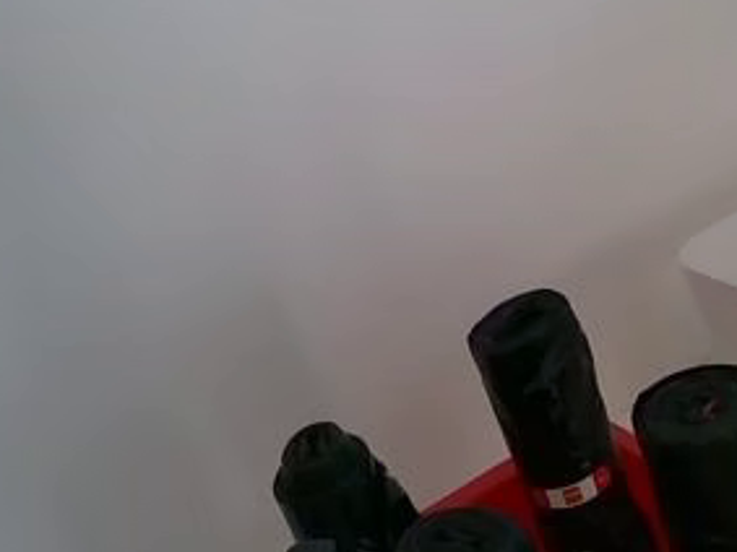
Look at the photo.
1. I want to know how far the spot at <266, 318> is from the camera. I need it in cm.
52.5 cm
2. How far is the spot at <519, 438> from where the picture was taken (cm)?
40.4 cm
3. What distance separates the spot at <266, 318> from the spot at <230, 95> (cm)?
11.2 cm
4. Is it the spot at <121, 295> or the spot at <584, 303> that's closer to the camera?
The spot at <121, 295>
